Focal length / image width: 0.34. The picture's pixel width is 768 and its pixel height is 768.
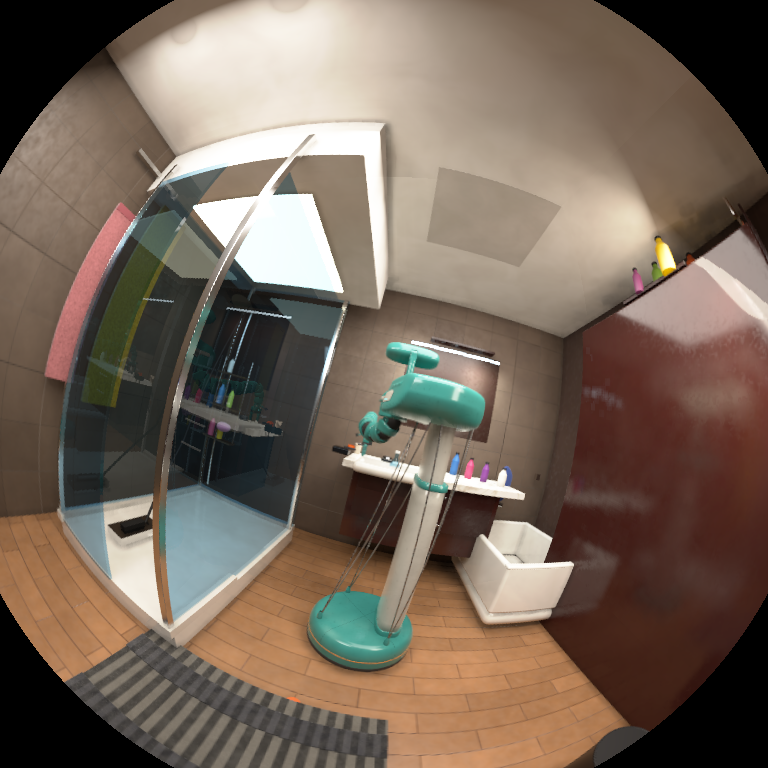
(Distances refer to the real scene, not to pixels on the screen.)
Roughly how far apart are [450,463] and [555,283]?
184.9cm

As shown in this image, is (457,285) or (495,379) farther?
(495,379)

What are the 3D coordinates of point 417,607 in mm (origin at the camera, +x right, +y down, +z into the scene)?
(230, 1538, 1347)

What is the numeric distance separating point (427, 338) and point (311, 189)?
1785 mm

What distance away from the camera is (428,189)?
4.199 feet

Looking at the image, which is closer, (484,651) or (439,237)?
(484,651)

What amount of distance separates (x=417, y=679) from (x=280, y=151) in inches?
102.38

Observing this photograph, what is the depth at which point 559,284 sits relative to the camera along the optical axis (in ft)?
5.661

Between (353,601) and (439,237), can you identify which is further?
(439,237)

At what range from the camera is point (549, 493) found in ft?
6.994

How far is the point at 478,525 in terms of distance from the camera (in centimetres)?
171.3

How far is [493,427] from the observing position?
93.58 inches

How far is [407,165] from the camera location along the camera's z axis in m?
1.130

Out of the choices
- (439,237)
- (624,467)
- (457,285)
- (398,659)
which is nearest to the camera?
(398,659)

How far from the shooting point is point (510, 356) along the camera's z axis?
2.496 metres

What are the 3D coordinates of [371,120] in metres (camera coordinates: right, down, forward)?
(-0.063, -1.331, 0.855)

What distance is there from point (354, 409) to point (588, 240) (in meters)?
2.364

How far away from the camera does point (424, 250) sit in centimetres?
189.4

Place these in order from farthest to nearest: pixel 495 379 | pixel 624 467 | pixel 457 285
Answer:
pixel 495 379, pixel 457 285, pixel 624 467

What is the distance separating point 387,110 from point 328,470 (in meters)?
2.702

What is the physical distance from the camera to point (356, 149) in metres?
0.813

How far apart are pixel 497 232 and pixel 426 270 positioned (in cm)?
79.8

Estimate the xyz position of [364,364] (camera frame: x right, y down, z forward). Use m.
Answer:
(-0.187, -0.187, 2.518)
